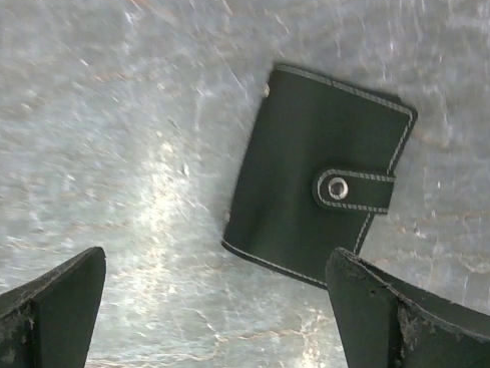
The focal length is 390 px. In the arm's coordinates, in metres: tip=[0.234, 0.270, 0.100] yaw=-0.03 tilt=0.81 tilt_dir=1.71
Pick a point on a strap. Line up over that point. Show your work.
Strap: pixel (338, 189)
Going straight down, the gripper lands at: (237, 229)
Gap right in the picture: about 0.054 m
Gap up in the picture: about 0.024 m
Picture right, in the arm's axes = (cos(yaw), sin(yaw)) = (cos(-0.03), sin(-0.03)) = (1.000, -0.030)
Picture up, in the arm's axes = (-sin(yaw), cos(yaw)) = (0.030, 1.000)
Move = gap right * picture right + gap up * picture up = 0.054 * (1.000, -0.030) + 0.024 * (0.030, 1.000) = (0.055, 0.022) m
Goal = tip + move = (0.234, 0.270) + (0.055, 0.022) = (0.289, 0.292) m
Length of the move = sqrt(0.055^2 + 0.022^2) = 0.059 m
Lined up already (within 0.02 m)? 0.059 >= 0.02, so no
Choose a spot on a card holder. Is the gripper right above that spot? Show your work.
Card holder: pixel (329, 136)
Going straight down, the gripper lands at: (237, 229)
Gap right in the picture: about 0.050 m
Gap up in the picture: about 0.051 m
Picture right, in the arm's axes = (cos(yaw), sin(yaw)) = (cos(-0.03), sin(-0.03)) = (1.000, -0.030)
Picture up, in the arm's axes = (-sin(yaw), cos(yaw)) = (0.030, 1.000)
Move = gap right * picture right + gap up * picture up = 0.050 * (1.000, -0.030) + 0.051 * (0.030, 1.000) = (0.052, 0.049) m
Goal = tip + move = (0.234, 0.270) + (0.052, 0.049) = (0.286, 0.319) m
Length of the move = sqrt(0.052^2 + 0.049^2) = 0.071 m
Lined up (within 0.02 m)? 0.071 >= 0.02, so no
